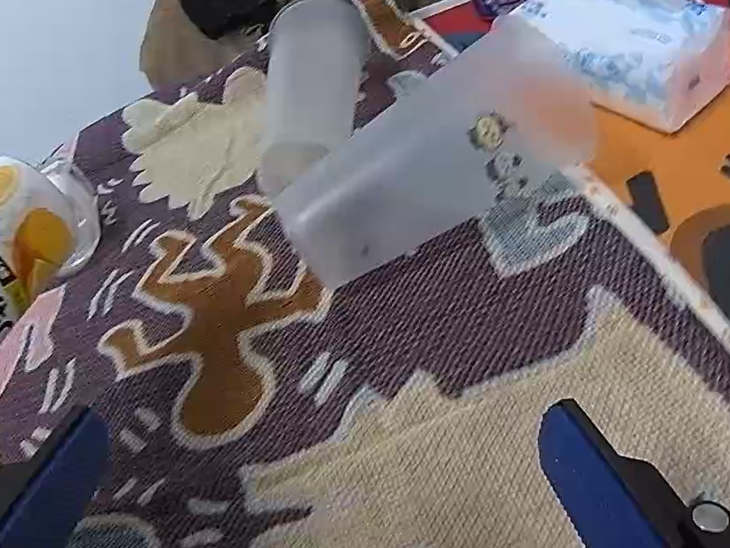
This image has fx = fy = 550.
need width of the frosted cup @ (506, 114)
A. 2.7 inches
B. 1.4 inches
A. 2.7 inches
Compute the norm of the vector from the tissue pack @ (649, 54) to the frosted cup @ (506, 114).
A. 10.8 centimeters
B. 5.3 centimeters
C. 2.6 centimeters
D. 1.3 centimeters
A. 10.8 centimeters
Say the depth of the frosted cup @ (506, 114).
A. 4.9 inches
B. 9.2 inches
B. 9.2 inches
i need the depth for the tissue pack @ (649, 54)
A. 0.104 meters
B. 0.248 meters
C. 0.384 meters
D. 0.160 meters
B. 0.248 meters
